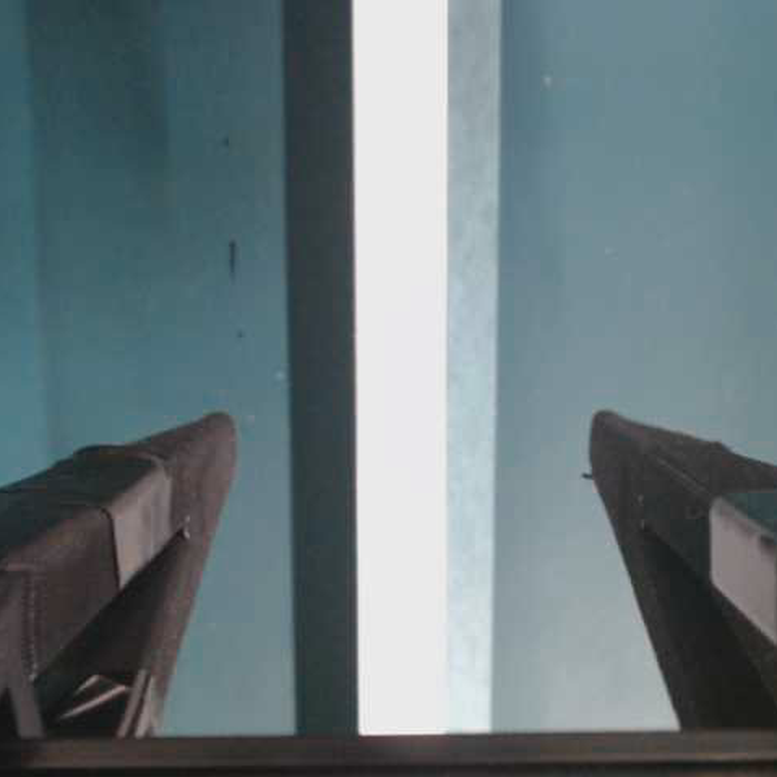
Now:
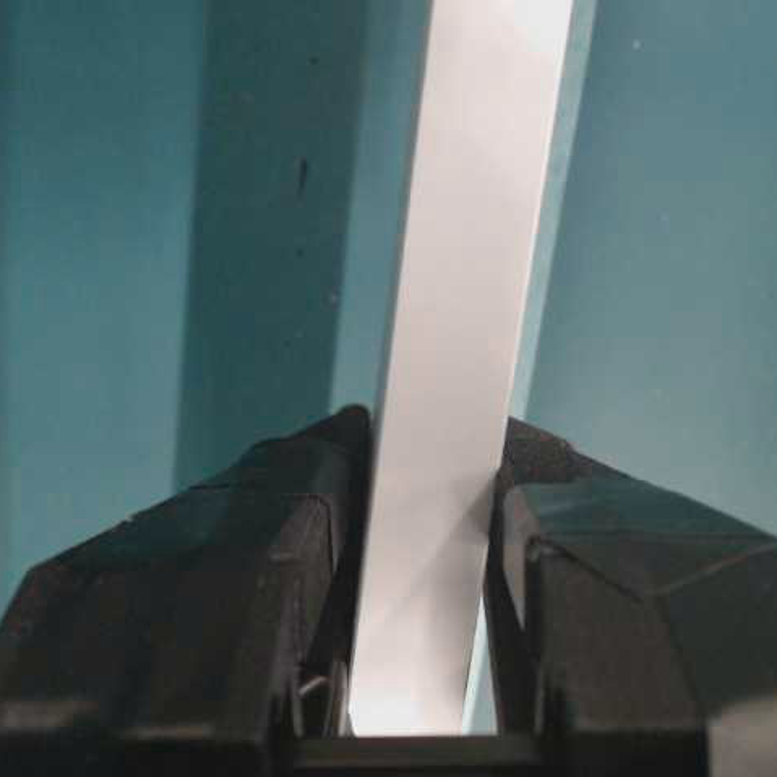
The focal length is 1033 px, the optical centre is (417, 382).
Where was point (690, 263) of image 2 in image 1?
[606, 300]
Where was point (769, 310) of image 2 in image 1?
[699, 334]
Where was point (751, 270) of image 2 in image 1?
[671, 296]
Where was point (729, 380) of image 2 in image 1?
[672, 413]
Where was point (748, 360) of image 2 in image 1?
[688, 389]
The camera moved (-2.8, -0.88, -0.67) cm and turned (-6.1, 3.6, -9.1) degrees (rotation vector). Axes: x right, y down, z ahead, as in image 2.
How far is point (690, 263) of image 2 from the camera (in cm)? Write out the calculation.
Match in image 1: (606, 300)
Lens distortion: small
Corrected for the turn = (606, 300) rotated by (6.1, -3.6, 9.1) degrees = (561, 216)
Disparity in x = 561 - 690 = -129 px
Pixels from centre = 561 - 417 = 144 px
Depth = (focal length × move right - pixels from centre × move ahead) / disparity = (1033 × (-2.8) - 144 × (-0.67)) / (-129) = (-2892.4 - (-96.48)) / (-129) = -2795.92 / (-129) = 21.7 cm
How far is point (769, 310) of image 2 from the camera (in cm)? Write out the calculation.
Match in image 1: (699, 334)
Lens distortion: small
Corrected for the turn = (699, 334) rotated by (6.1, -3.6, 9.1) degrees = (645, 265)
Disparity in x = 645 - 769 = -124 px
Pixels from centre = 645 - 417 = 228 px
Depth = (focal length × move right - pixels from centre × move ahead) / disparity = (1033 × (-2.8) - 228 × (-0.67)) / (-124) = (-2892.4 - (-152.76)) / (-124) = -2739.64 / (-124) = 22.1 cm
